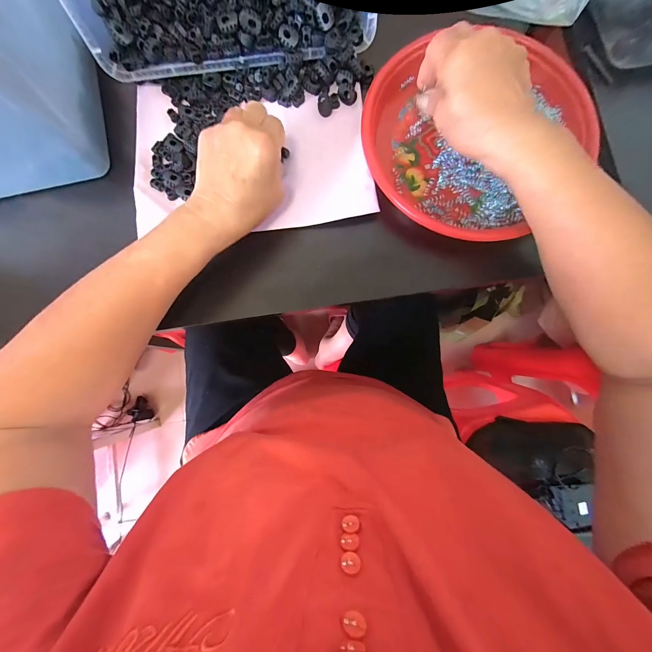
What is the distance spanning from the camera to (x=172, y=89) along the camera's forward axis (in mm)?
327

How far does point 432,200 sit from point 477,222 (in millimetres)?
53

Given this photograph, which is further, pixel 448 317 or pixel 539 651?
pixel 448 317

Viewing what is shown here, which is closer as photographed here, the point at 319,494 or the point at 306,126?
the point at 319,494

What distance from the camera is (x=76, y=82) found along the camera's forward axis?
0.928 feet

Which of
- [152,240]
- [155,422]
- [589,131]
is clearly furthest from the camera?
[155,422]

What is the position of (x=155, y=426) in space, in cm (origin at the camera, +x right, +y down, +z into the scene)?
(-59.5, 35.0, 97.3)

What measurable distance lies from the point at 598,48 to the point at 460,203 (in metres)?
0.247

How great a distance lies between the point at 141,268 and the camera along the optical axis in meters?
0.226

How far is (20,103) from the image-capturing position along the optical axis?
226 mm

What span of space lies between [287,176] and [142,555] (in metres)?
0.350

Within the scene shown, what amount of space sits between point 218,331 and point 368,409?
0.302 meters

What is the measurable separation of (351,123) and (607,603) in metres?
0.418

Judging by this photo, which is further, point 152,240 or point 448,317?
point 448,317

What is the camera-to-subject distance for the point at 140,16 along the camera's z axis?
29.3 centimetres

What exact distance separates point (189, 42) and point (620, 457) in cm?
55.8

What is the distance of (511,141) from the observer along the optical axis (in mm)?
219

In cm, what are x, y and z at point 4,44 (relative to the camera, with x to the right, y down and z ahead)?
(-23.1, -20.2, 20.0)

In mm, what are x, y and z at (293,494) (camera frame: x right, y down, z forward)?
(-24, 125, 208)

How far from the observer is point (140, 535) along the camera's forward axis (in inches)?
7.28

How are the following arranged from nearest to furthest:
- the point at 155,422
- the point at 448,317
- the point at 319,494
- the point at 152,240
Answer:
1. the point at 319,494
2. the point at 152,240
3. the point at 448,317
4. the point at 155,422

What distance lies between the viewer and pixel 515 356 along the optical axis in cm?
98.5

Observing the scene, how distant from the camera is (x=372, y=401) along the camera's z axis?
0.317 meters
